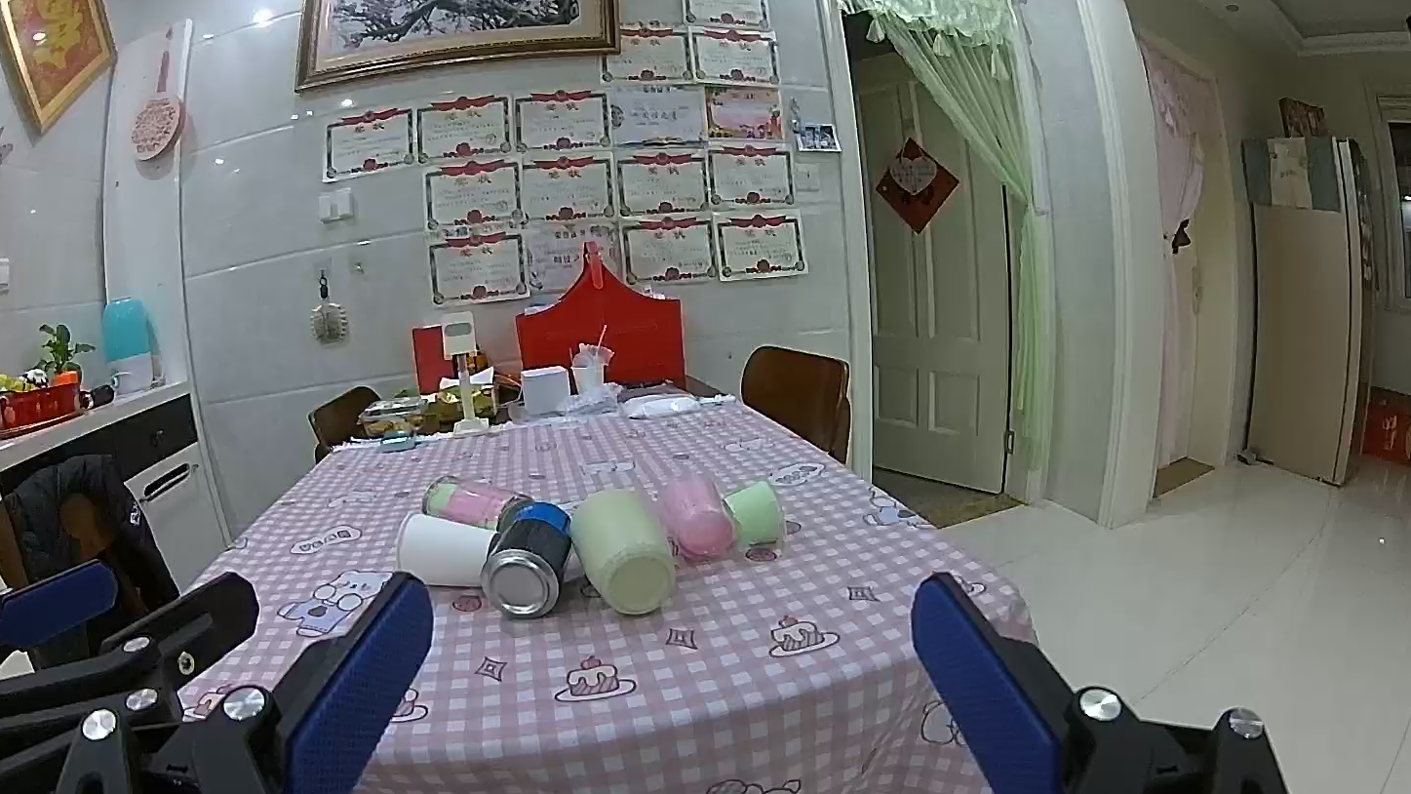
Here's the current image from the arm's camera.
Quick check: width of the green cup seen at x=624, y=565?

7.0 centimeters

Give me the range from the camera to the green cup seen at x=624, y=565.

44.6 centimeters

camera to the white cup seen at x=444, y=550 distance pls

50.2 centimeters

